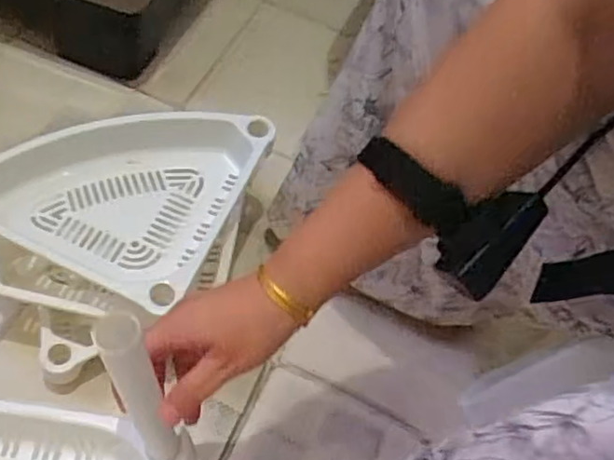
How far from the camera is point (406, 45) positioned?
0.529 meters

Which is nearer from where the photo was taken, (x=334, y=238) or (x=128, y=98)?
(x=334, y=238)

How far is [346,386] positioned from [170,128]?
0.374m

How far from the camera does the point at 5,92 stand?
92.6cm

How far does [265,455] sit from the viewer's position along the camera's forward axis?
0.710m

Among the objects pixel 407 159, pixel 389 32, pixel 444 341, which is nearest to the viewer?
pixel 407 159

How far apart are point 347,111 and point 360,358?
1.007 ft

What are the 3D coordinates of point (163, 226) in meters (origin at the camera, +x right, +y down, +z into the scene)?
(-0.170, -0.003, 0.721)

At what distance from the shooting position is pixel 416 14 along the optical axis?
0.490 metres

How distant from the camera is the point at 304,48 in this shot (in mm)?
1102

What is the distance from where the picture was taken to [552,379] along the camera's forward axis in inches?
26.69

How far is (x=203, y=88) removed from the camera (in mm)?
1010

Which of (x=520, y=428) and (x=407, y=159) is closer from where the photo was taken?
(x=520, y=428)

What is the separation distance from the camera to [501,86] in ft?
1.194

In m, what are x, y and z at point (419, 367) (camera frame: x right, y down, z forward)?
(0.128, 0.168, 0.802)

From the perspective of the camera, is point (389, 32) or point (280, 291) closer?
point (280, 291)

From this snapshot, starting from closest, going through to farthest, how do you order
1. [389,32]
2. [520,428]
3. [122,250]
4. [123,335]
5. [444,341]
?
[520,428]
[123,335]
[389,32]
[122,250]
[444,341]

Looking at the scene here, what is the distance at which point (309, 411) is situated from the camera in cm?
75.5

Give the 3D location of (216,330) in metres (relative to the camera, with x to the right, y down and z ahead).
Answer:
(-0.061, 0.065, 0.406)

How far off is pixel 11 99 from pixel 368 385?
2.197ft

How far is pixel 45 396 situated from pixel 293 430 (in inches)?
11.57

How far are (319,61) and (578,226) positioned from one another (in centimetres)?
65.9

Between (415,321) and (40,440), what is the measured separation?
0.473 m
